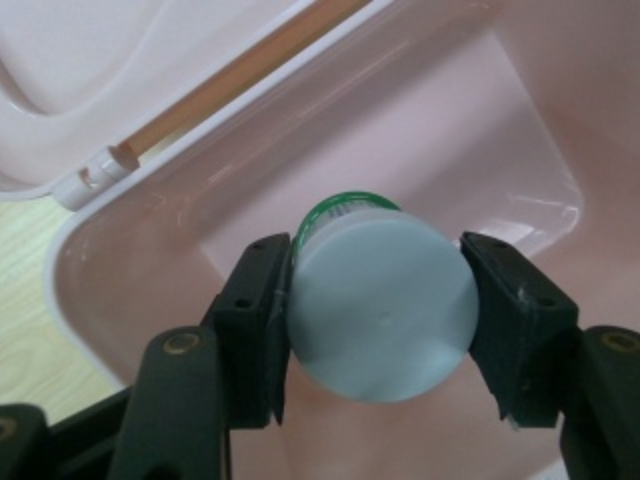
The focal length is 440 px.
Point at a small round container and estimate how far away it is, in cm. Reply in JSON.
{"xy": [383, 315], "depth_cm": 8.9}
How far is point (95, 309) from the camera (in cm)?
13.8
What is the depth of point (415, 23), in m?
0.228
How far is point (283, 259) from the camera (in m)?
0.098
